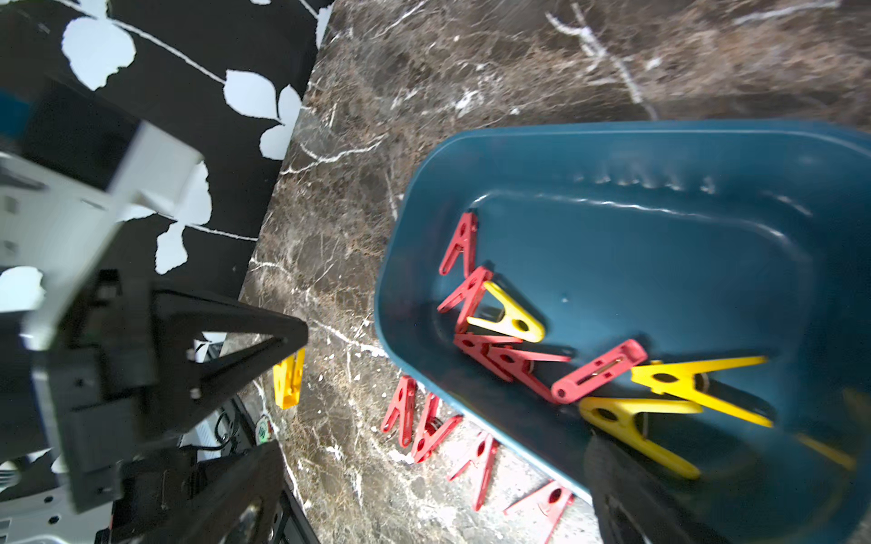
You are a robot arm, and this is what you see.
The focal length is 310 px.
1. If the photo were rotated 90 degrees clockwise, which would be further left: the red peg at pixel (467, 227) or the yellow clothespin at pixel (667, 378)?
the yellow clothespin
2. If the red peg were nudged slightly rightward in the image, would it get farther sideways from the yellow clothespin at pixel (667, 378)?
no
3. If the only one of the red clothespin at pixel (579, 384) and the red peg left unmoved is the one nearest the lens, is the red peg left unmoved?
no
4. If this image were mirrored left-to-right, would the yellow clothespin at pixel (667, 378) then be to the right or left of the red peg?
left
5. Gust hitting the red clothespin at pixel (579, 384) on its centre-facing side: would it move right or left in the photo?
right
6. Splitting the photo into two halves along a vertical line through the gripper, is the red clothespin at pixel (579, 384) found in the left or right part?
right
